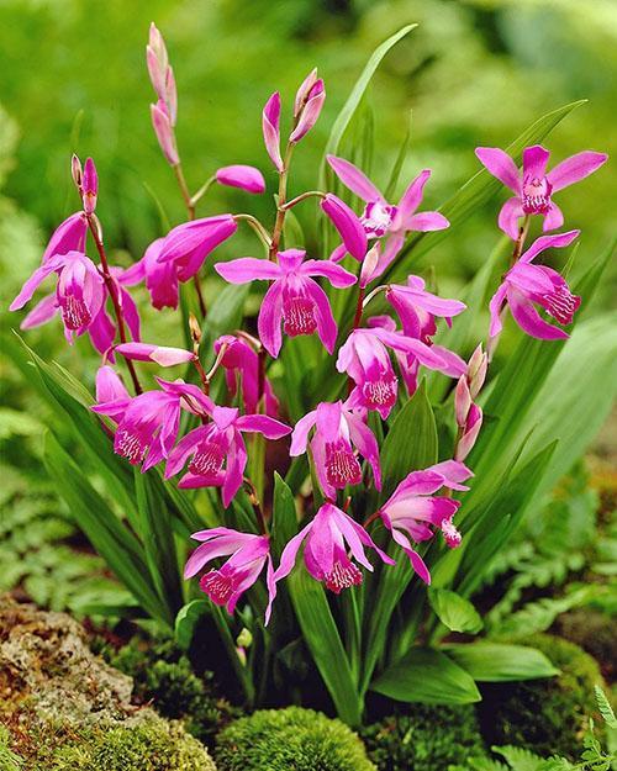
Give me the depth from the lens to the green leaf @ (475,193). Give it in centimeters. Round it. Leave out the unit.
82
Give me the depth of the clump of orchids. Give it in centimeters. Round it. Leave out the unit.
77
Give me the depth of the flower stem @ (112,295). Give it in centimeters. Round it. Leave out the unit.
80
